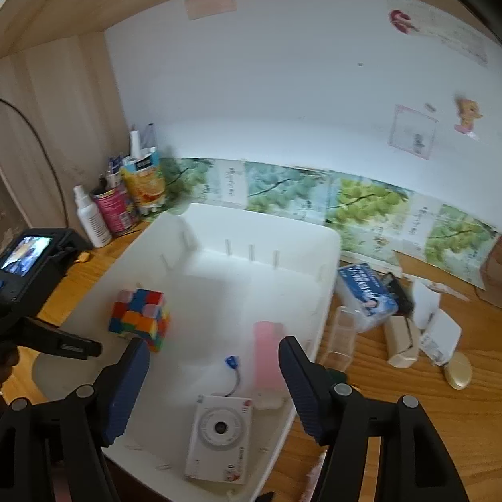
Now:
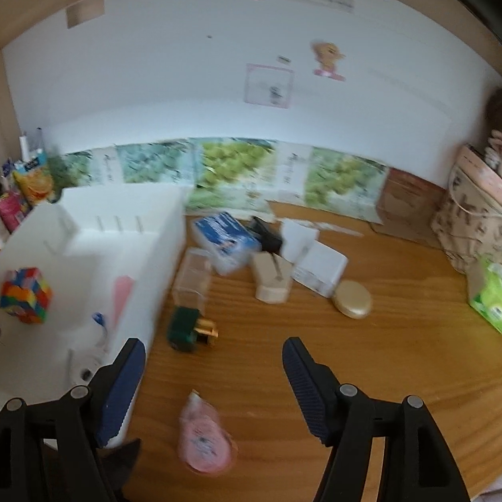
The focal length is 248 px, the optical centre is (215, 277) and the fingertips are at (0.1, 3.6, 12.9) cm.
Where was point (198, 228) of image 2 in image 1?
[342, 278]
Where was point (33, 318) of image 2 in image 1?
[149, 346]
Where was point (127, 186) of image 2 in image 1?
[270, 216]
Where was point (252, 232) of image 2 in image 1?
[390, 291]
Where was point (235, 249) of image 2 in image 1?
[377, 309]
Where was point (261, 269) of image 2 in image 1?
[397, 335]
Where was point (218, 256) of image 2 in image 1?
[362, 315]
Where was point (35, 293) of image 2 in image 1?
[158, 322]
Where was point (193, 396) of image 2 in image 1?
[323, 455]
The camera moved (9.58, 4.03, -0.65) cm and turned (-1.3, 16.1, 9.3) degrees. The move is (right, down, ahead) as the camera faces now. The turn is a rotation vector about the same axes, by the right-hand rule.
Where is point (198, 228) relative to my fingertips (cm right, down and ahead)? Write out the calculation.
Match in image 1: (342, 278)
Lens distortion: too large to triangulate
Depth ≈ 32.3 cm
Right of the camera = (x − centre x) × depth ÷ focal length = (198 − 215) × 32.3 ÷ 248 = -2.2 cm
Down from the camera = (y − centre y) × depth ÷ focal length = (228 − 277) × 32.3 ÷ 248 = -6.4 cm
From the fingertips = (right, down, depth) − fingertips = (-2.2, -6.4, 32.3) − (0.1, 3.6, 12.9) = (-2.3, -10.0, 19.4) cm
Between the fingers? no
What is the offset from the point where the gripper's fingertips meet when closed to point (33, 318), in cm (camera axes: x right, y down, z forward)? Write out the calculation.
Match in image 1: (149, 346)
Lens distortion: too large to triangulate
Depth ≈ 25.3 cm
Right of the camera ≈ -23.4 cm
Down from the camera ≈ 5.3 cm
From the fingertips = (right, down, depth) − fingertips = (-23.4, 5.3, 25.3) − (0.1, 3.6, 12.9) = (-23.5, 1.7, 12.4) cm
Between the fingers? no
